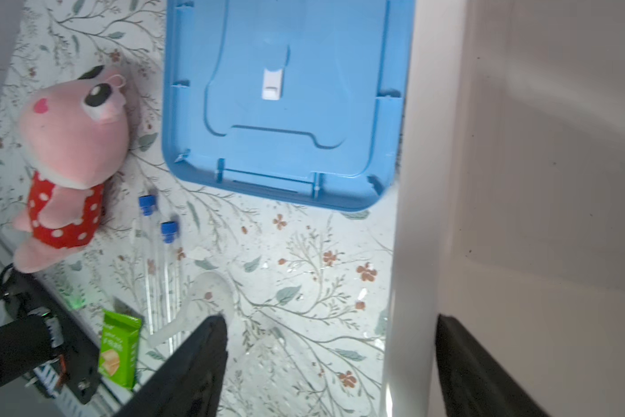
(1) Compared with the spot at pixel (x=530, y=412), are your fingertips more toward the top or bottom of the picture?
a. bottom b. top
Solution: b
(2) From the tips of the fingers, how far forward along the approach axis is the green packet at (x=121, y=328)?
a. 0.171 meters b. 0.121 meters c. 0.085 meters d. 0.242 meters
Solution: a
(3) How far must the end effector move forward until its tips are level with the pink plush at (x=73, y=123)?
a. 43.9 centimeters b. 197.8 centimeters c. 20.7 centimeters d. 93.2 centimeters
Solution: c
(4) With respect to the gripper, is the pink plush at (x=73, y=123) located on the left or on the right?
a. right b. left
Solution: b
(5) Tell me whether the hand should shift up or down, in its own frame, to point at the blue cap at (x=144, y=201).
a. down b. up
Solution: a
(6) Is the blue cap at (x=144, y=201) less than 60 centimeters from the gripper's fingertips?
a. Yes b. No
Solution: a
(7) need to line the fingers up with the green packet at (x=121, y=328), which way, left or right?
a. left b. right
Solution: a
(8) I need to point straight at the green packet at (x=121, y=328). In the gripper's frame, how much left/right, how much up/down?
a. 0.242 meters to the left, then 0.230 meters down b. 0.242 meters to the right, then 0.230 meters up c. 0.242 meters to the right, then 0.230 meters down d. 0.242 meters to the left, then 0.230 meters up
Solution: a
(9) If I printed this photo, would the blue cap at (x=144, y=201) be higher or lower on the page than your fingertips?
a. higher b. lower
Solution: a
